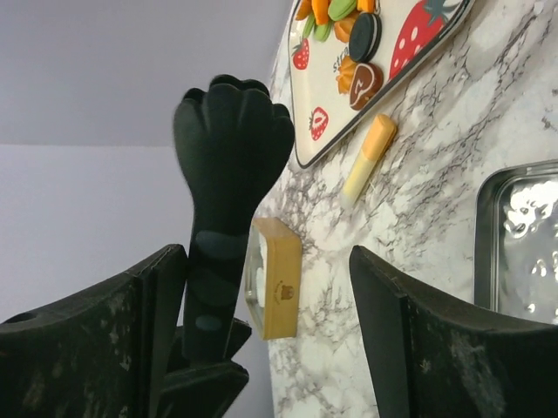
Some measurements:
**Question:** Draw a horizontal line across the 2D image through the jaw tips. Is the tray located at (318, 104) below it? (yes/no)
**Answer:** no

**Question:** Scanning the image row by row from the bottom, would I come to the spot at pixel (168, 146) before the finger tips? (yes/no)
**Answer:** no

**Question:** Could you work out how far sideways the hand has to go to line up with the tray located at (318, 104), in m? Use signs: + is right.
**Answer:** 0.06

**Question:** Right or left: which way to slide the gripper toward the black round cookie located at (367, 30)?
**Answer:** right

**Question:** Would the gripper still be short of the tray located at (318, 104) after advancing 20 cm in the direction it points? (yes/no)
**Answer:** yes

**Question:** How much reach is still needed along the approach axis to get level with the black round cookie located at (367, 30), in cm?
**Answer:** 27

